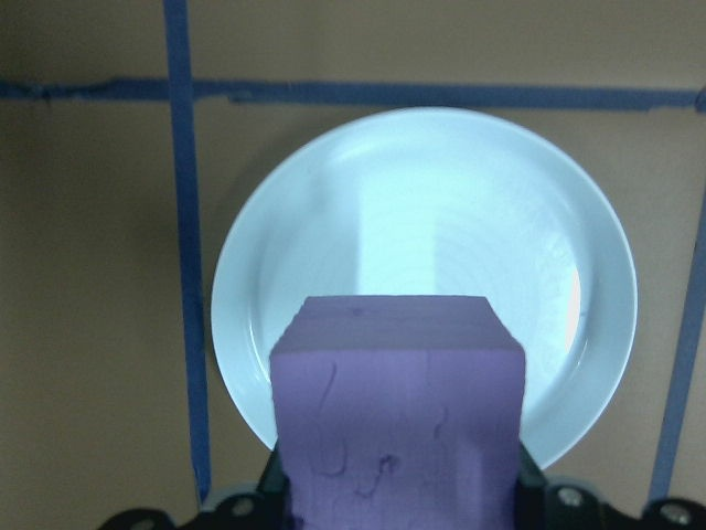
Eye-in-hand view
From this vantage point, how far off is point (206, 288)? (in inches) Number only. 9.8
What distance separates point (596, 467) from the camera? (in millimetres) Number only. 274
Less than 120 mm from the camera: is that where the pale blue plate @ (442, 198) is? No
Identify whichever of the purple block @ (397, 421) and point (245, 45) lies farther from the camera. point (245, 45)
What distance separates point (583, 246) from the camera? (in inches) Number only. 9.5
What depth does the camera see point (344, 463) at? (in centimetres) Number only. 11.9
